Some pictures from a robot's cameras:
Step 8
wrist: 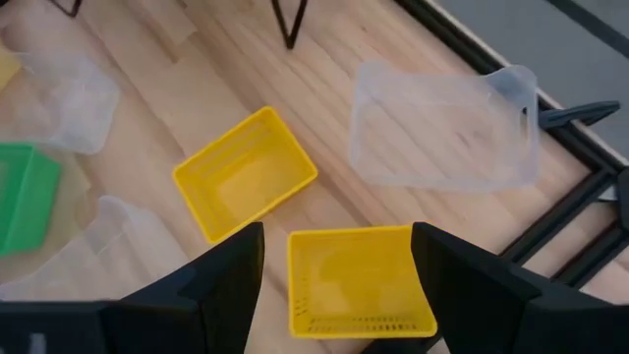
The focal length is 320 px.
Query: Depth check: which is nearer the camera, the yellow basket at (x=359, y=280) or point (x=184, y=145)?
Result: The yellow basket at (x=359, y=280)
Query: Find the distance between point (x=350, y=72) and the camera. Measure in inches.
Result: 18.1 in
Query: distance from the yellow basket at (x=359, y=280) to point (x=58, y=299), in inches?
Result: 16.4 in
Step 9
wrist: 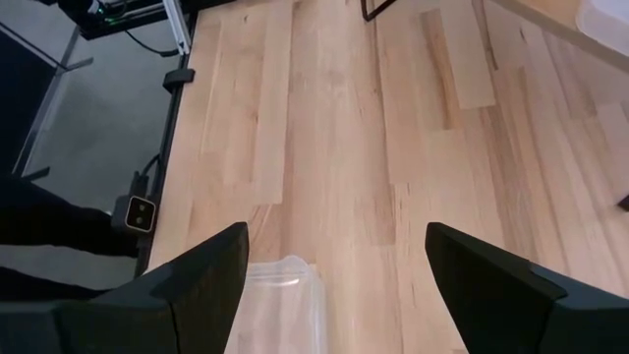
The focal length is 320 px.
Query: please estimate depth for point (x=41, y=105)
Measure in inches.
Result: 79.9 in
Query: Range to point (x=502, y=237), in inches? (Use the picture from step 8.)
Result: 15.2 in
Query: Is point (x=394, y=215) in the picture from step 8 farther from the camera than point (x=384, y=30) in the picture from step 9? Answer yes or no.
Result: No
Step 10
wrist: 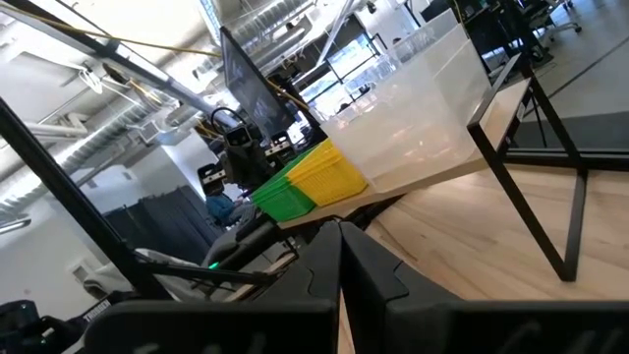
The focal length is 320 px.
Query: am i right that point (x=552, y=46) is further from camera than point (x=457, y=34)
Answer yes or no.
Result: Yes
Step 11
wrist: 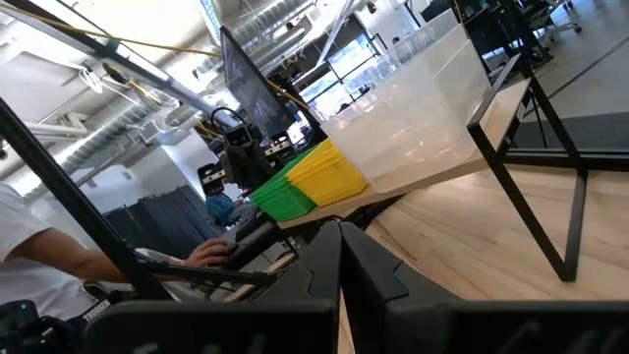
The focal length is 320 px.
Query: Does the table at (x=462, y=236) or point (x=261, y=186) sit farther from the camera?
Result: Point (x=261, y=186)
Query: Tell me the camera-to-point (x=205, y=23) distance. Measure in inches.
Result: 136.4 in
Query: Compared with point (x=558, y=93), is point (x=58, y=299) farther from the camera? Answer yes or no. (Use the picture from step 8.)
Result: No
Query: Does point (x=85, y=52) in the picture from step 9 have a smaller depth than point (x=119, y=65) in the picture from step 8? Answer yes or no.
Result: No
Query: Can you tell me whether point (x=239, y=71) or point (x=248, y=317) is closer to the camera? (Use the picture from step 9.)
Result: Point (x=248, y=317)
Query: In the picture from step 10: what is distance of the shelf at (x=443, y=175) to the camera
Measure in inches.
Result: 12.5 in
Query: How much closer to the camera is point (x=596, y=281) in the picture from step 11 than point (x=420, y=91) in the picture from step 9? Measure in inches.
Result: 5.7 in
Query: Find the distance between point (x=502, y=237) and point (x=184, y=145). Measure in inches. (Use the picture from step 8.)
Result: 17.6 in
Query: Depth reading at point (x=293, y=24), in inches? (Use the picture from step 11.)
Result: 180.6 in
